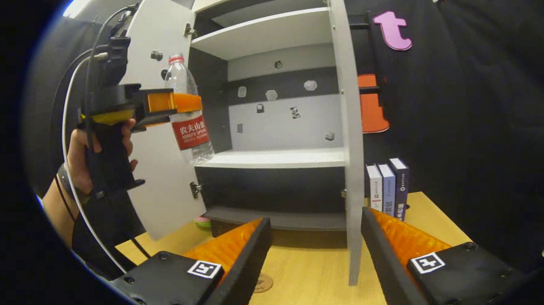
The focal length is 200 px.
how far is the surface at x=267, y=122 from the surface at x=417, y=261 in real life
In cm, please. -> Approximately 76.3 cm.
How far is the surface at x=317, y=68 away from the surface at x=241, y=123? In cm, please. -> 40.9 cm
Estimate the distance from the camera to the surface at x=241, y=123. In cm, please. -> Approximately 82.8 cm.
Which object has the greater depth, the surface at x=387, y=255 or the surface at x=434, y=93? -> The surface at x=434, y=93 is further away.
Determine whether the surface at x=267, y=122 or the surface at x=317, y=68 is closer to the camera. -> The surface at x=317, y=68 is nearer the lens.
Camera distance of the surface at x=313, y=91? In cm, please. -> Looks like 69.9 cm.
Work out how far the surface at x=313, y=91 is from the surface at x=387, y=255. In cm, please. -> Straight line: 71.0 cm.
